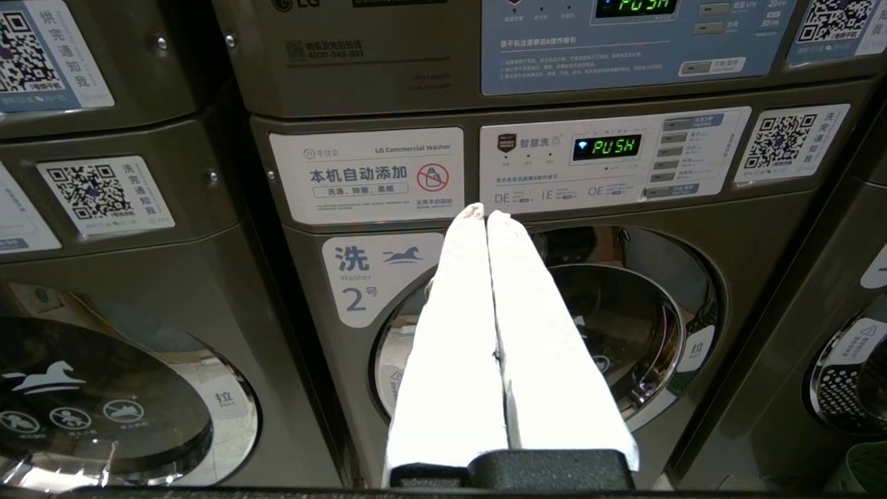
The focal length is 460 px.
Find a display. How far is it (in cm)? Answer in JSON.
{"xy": [617, 146], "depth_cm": 45.9}
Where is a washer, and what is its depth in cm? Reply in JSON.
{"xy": [642, 184], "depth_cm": 48.9}
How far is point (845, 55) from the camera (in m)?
0.432
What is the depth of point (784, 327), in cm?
69.8
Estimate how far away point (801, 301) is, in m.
0.661
